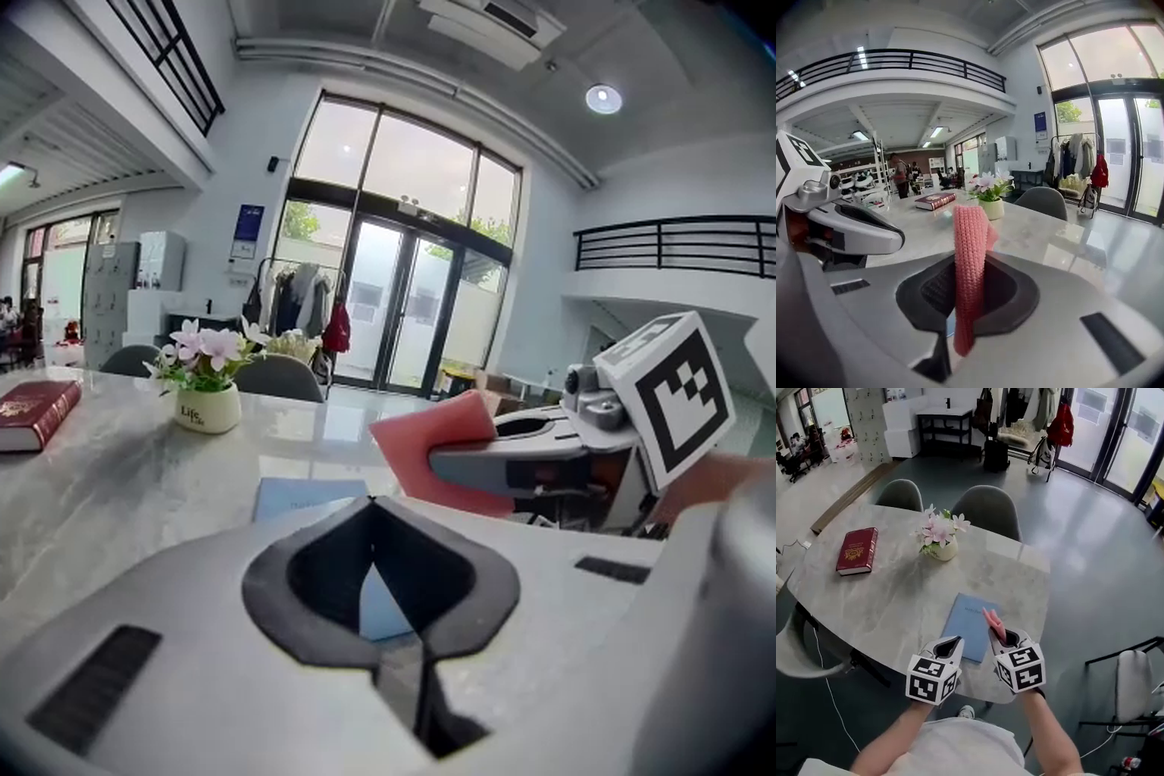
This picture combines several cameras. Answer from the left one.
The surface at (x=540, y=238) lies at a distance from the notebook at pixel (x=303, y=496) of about 4.8 meters.
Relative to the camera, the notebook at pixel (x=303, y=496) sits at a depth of 0.3 meters.
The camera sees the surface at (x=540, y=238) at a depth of 3.1 meters.
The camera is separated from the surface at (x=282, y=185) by 2.1 meters.
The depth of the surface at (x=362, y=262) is 3.0 meters.
